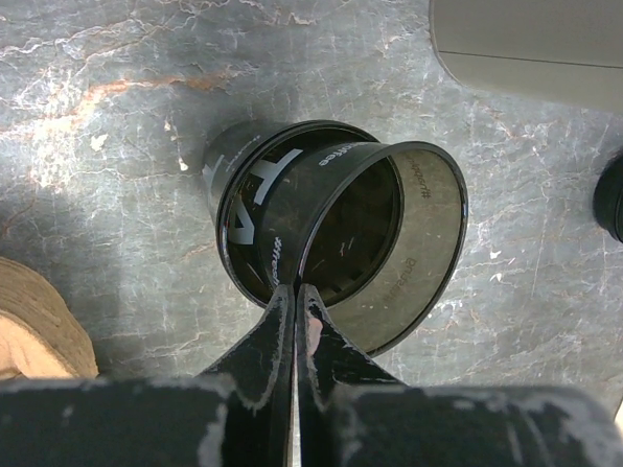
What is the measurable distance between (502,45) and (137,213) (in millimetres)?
224

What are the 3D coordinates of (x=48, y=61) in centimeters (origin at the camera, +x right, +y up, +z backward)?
(-13.3, 8.7, -22.4)

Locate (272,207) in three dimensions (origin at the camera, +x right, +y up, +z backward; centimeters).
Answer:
(-1.4, 0.9, -16.2)

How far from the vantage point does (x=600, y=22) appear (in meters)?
0.18

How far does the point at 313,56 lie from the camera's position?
0.883 ft

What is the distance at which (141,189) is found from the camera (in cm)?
26.4

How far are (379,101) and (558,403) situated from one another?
0.926 feet

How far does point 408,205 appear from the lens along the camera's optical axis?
0.20m

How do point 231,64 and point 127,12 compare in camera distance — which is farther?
point 231,64

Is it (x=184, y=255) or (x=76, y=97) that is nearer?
(x=76, y=97)

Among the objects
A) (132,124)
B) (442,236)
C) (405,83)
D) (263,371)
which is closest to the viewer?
(263,371)

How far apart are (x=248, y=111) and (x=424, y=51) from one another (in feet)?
0.40

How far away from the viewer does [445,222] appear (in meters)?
0.19

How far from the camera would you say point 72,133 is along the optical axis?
240 millimetres

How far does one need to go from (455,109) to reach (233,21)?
0.16m

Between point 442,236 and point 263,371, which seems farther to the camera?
point 442,236

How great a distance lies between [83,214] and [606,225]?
41.6 cm

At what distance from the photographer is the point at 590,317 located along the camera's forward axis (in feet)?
1.55

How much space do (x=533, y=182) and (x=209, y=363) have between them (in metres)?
0.29

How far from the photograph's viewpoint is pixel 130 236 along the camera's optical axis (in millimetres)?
272

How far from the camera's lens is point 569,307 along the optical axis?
17.88 inches

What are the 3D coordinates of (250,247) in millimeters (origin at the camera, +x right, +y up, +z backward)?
(-23, -5, -172)

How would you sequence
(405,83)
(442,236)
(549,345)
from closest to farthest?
1. (442,236)
2. (405,83)
3. (549,345)
